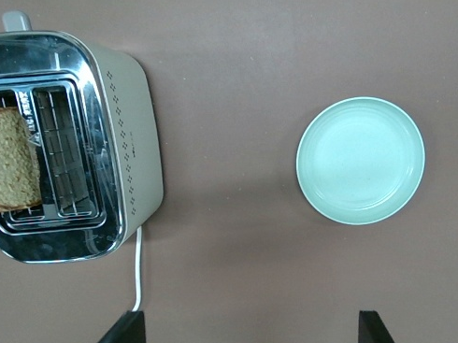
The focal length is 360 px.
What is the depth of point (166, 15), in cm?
52.4
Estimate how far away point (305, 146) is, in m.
0.556
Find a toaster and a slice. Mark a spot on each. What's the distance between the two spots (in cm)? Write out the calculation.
Toaster: pixel (80, 93), depth ≈ 36.9 cm
Slice: pixel (6, 163), depth ≈ 37.0 cm
Offset in the image plane ≈ 10.6 cm
Depth offset = 37.0 − 36.9 = 0.1 cm
Straight-line distance = √(offset in the image plane² + depth offset²) = √(10.6² + 0.1²) = 10.6 cm
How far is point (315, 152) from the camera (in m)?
0.566
